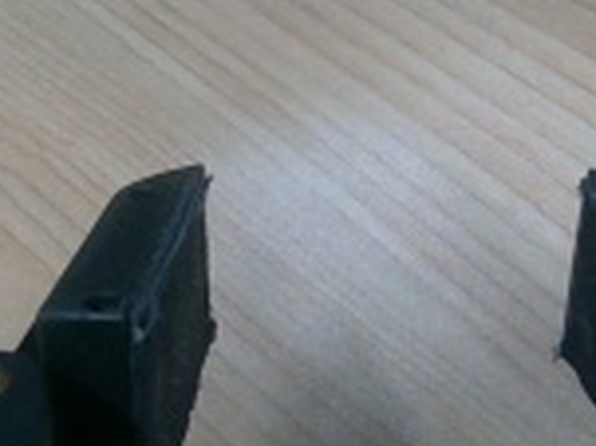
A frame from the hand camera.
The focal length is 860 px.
Please tell me the depth of the point at (x=112, y=420) as seen from the camera. Tell me briefly.
Maybe 72 mm.
Please tell me the depth of the point at (x=530, y=392) as seen from the camera. Tell me briefly.
I'd estimate 133 mm.
Length of the straight line joining the point at (x=112, y=420) and the point at (x=424, y=120)? Tell me briefly.
Just about 100 mm.
Report the depth value at the point at (x=424, y=120). Tell me briefly.
Maybe 157 mm.
Please identify which of the point at (x=361, y=9) and the point at (x=491, y=404) is nearest the camera. Tell me briefly.
The point at (x=491, y=404) sits closer.
Quick check: how far is the point at (x=530, y=392) from the point at (x=361, y=9)? Tell me briefly.
roughly 81 mm
